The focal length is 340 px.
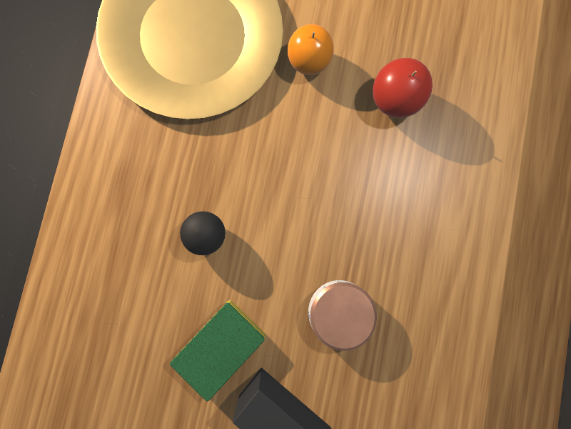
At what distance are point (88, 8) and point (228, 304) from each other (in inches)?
62.08

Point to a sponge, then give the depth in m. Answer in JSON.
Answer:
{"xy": [218, 350], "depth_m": 0.423}

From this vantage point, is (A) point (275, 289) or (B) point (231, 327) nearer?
(B) point (231, 327)

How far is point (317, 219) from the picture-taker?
469mm

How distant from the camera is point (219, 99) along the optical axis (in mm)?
467

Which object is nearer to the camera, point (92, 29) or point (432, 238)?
point (432, 238)

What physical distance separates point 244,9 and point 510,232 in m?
0.496

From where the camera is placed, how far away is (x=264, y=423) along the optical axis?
375 mm

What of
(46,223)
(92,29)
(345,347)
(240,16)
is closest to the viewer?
(345,347)

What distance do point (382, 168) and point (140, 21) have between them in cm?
40.4

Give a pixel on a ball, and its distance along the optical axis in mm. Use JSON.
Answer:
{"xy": [203, 233], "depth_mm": 407}

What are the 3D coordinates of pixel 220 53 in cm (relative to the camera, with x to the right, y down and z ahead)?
(-9.4, -23.0, 48.3)

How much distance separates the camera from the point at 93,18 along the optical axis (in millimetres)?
1410

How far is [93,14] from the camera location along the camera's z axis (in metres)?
1.412

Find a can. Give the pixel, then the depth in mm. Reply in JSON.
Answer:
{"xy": [342, 315], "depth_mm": 424}

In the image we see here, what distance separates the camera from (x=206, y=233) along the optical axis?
409 millimetres

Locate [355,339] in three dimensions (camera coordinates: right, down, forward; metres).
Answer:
(0.088, 0.157, 0.422)

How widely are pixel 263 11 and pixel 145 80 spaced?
19.4cm

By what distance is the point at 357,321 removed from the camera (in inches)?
16.68

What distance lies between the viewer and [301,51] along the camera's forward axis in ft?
1.433
